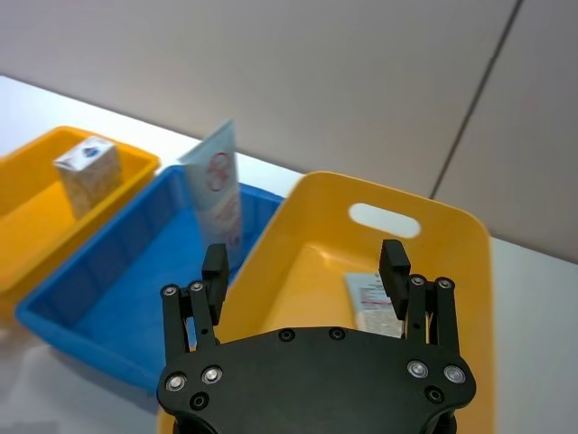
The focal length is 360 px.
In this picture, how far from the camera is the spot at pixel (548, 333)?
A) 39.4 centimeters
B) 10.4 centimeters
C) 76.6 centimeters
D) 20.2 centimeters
A
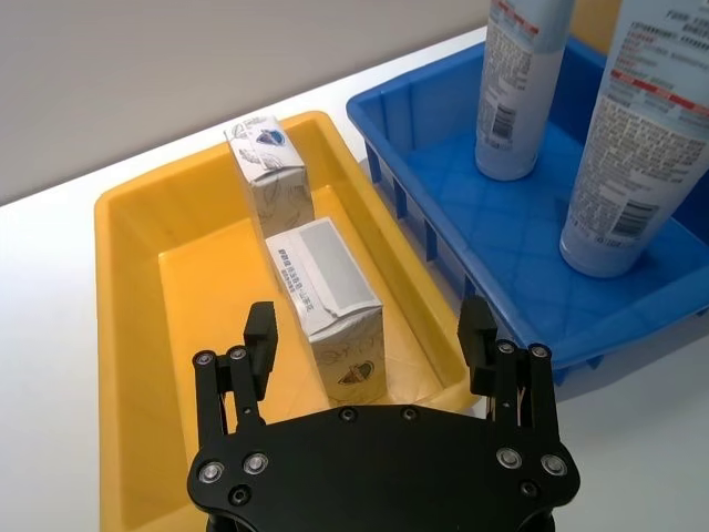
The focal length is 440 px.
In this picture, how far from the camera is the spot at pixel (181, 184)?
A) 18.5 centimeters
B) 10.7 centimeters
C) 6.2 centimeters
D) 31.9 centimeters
D
